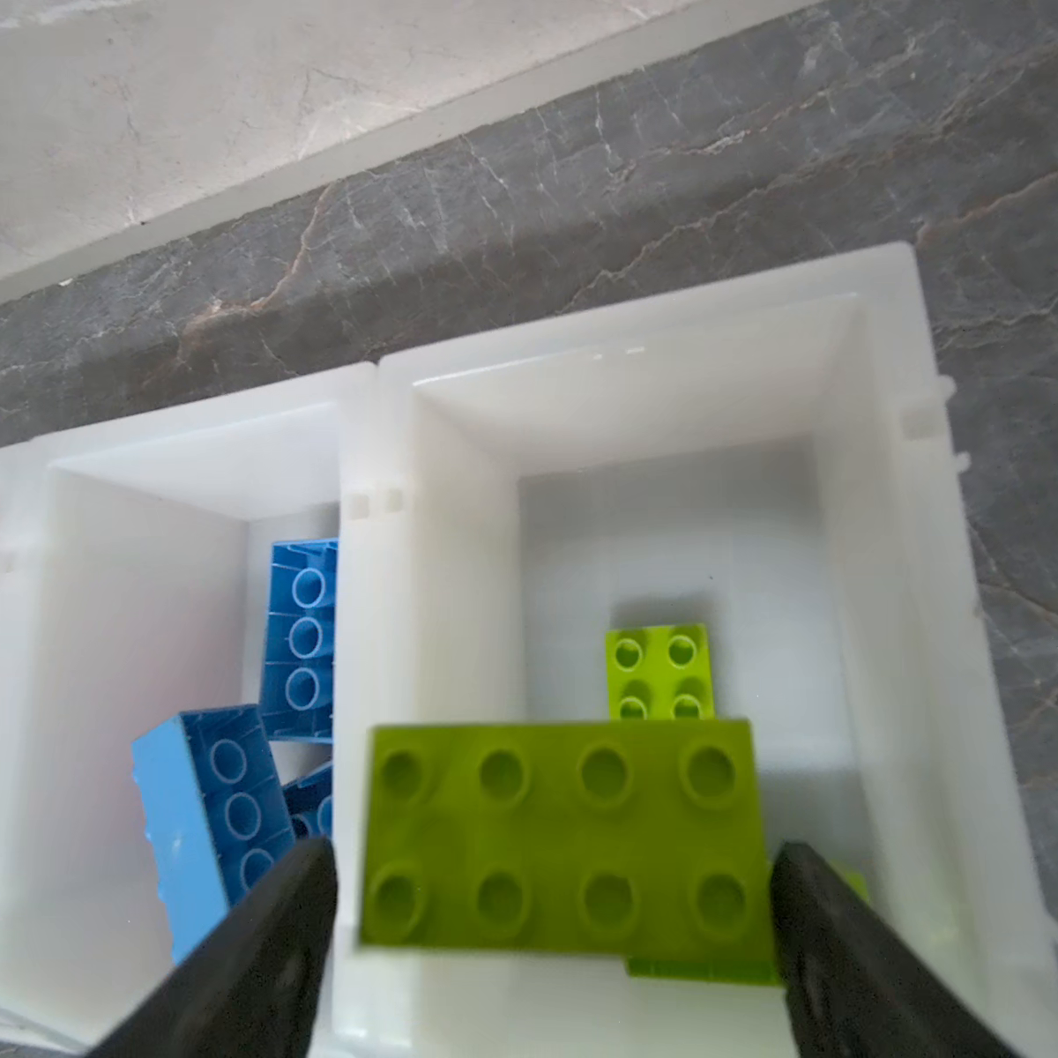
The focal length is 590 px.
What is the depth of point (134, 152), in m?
0.292
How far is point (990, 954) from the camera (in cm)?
9.4
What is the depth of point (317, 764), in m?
0.217
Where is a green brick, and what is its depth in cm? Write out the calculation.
Position in the image: (562, 843)
Edge pixels: (367, 841), (763, 841)
Span in pixels = 763 - 367 = 396 px
Real span ~ 5.9 cm
Distance from the camera = focal length * real span / span in pixels = 590 * 5.9 / 396 = 8.8 cm
